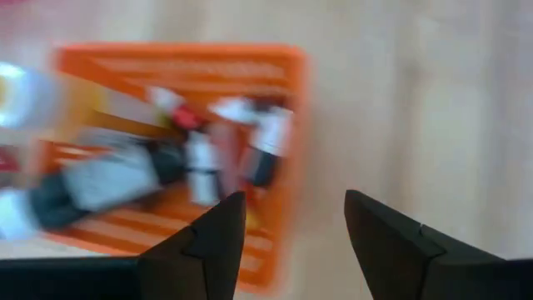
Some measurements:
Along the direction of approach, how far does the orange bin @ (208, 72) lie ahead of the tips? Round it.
I'd say 2 inches.
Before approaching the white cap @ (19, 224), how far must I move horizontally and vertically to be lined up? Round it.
Adjust 5 inches to the left and 1 inch down.
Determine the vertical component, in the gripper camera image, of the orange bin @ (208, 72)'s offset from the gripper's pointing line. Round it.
Target offset 2 inches up.
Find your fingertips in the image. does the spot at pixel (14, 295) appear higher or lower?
In the image, the spot at pixel (14, 295) appears lower than the fingertips.
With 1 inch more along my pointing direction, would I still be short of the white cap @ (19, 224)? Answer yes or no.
No.
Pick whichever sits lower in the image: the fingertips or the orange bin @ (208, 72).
The fingertips are lower in the image.
